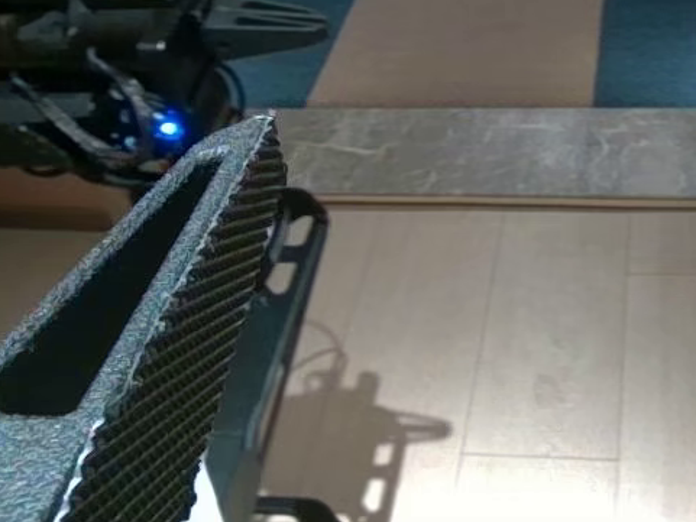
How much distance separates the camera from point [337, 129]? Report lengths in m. 1.70
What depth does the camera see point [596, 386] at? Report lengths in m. 1.20
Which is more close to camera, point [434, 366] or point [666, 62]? point [434, 366]
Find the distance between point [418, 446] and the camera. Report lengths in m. 1.22
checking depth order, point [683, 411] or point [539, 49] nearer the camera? point [683, 411]
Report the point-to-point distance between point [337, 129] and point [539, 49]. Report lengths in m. 0.42
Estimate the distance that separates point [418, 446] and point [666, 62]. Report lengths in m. 0.87
